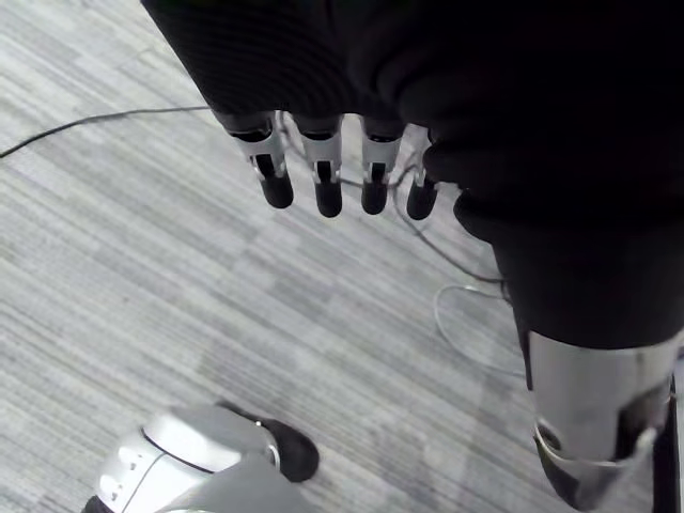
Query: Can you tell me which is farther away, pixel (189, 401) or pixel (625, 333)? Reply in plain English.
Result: In this photo, of pixel (189, 401) and pixel (625, 333), the more distant one is pixel (189, 401).
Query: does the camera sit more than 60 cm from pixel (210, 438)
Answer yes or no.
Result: No.
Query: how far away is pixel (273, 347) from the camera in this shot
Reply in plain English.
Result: Along the camera's viewing axis, pixel (273, 347) is 56.7 cm out.
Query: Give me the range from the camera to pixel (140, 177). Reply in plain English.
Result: The camera sees pixel (140, 177) at a depth of 62.3 cm.
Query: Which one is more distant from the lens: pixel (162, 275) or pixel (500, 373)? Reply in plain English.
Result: As for pixel (162, 275) and pixel (500, 373), the farther away is pixel (500, 373).
